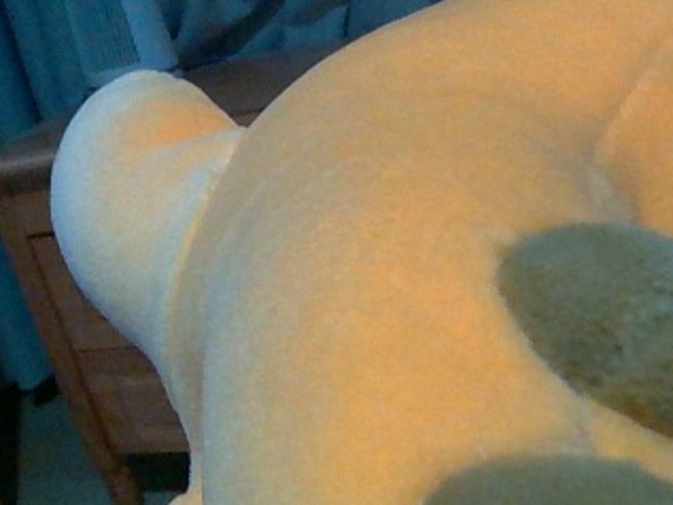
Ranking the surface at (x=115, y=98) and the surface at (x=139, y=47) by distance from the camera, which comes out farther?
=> The surface at (x=139, y=47)
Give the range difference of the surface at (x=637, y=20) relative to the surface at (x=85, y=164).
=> Around -31 mm
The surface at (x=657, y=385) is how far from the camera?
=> Around 62 mm
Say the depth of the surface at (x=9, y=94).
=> Around 1185 mm
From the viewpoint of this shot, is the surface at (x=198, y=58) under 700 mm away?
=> Nope
